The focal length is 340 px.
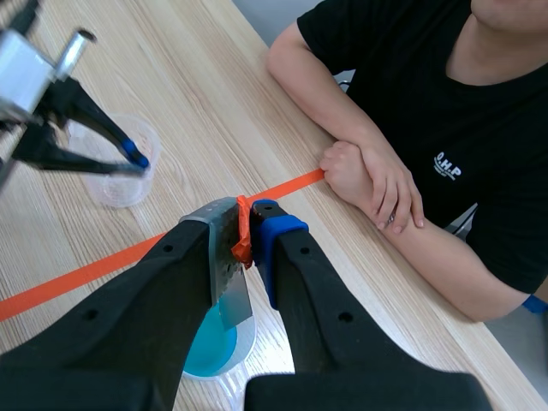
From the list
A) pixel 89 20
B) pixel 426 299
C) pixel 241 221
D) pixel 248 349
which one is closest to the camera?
pixel 241 221

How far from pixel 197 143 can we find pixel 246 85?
174 mm

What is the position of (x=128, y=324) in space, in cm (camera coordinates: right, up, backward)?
(-3.0, -2.4, -6.6)

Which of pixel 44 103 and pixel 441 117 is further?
pixel 441 117

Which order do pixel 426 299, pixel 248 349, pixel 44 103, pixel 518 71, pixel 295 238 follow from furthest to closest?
pixel 426 299
pixel 518 71
pixel 248 349
pixel 44 103
pixel 295 238

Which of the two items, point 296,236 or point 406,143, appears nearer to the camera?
point 296,236

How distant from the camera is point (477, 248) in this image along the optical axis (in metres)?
0.514

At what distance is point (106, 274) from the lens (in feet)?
1.260

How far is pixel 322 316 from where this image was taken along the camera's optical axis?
0.219 ft

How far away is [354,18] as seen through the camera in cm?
53.8

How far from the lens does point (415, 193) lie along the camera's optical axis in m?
0.520

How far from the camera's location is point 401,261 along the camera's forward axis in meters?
0.544

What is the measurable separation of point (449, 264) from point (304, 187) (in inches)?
9.88

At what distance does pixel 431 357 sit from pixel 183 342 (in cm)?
49.2

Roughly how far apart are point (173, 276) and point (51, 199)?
0.407m

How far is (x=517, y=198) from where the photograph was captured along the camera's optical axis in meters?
0.476

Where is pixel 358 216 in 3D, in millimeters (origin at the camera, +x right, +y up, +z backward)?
(132, -21, -559)

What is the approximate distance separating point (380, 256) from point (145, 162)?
38.8 cm

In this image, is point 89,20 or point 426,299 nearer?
point 426,299

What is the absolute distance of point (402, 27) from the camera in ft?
1.696

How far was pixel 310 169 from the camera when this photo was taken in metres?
0.573

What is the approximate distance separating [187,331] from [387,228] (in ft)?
1.569

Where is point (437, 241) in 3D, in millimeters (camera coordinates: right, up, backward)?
(242, -58, -511)
